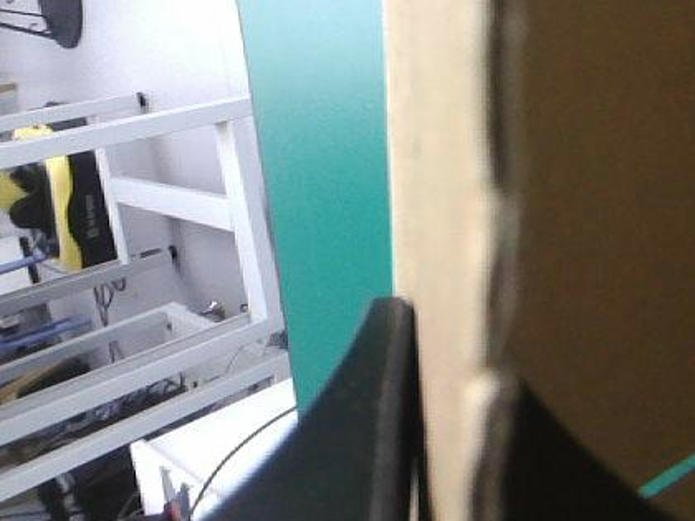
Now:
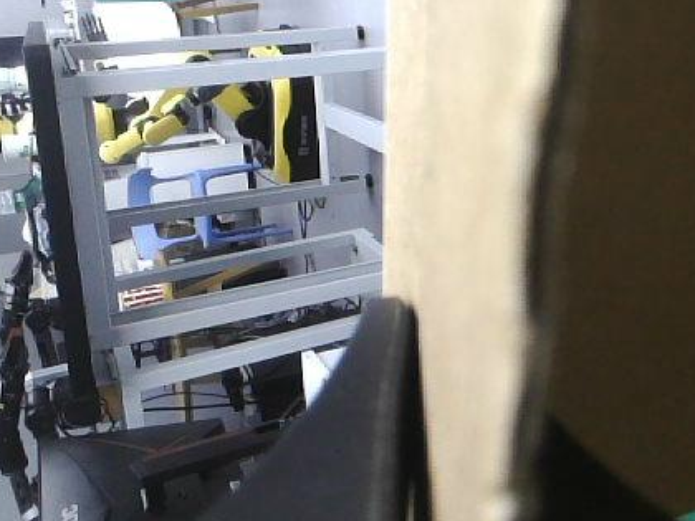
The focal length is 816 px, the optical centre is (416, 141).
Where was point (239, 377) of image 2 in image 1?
[57, 489]
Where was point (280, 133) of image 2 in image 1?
[63, 216]
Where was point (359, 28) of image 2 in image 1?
[140, 95]
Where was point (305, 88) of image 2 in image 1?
[85, 165]
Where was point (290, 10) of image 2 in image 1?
[55, 86]
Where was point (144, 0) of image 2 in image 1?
out of view
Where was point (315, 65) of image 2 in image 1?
[95, 137]
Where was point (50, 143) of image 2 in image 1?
out of view
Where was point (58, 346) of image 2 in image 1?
out of view
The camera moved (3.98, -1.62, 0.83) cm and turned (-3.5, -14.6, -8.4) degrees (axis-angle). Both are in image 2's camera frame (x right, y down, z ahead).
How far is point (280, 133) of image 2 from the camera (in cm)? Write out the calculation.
In image 1: (63, 216)
Lens distortion: small
Corrected for the turn = (63, 216) rotated by (3.5, 14.6, 8.4) degrees = (287, 128)
Disparity in x = 287 - 280 = 7 px, too small to triangulate
Depth by eye: about 372.6 cm
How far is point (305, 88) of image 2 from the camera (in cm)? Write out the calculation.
In image 1: (85, 165)
Lens distortion: small
Corrected for the turn = (85, 165) rotated by (3.5, 14.6, 8.4) degrees = (311, 84)
Disparity in x = 311 - 305 = 6 px, too small to triangulate
Depth by eye: about 367.8 cm
